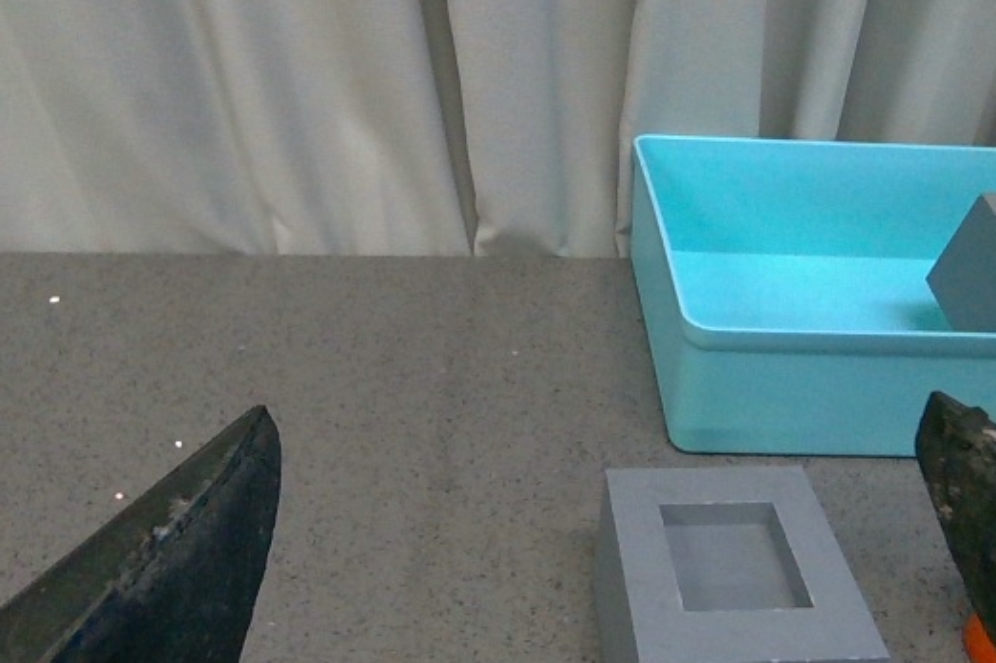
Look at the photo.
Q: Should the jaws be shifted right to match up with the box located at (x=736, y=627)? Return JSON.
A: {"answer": true}
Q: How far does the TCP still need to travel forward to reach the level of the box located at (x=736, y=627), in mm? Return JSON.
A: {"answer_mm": 98}
